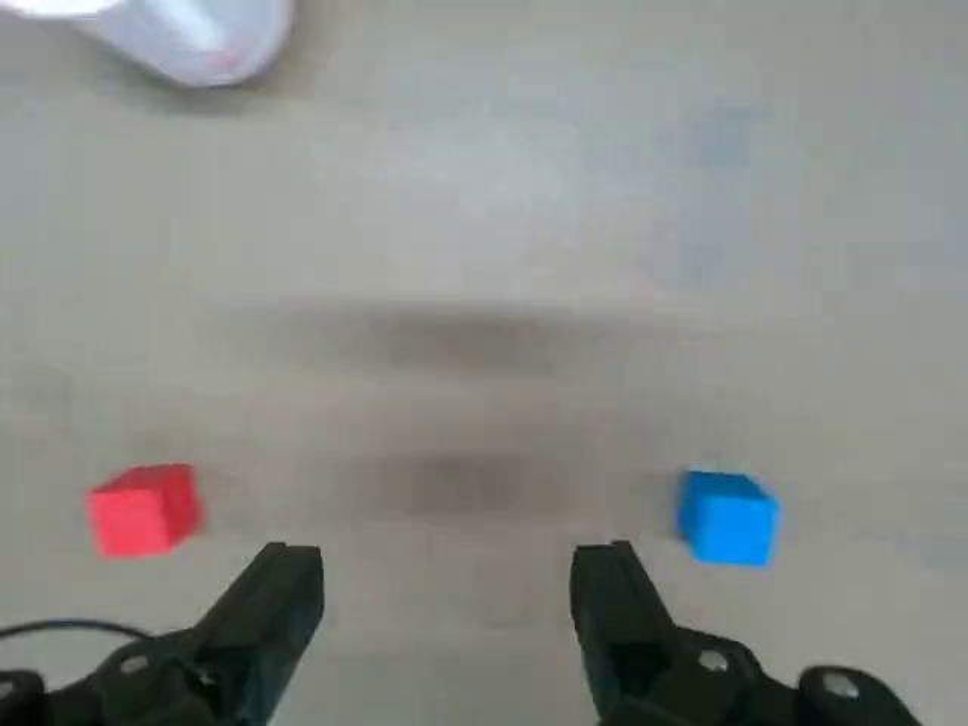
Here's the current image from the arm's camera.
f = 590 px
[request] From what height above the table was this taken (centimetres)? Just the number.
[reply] 29.6
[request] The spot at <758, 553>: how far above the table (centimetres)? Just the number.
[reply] 3.6
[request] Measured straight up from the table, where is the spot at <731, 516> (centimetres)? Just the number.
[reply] 3.5
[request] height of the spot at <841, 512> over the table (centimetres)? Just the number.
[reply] 0.0
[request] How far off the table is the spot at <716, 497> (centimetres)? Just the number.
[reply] 3.2
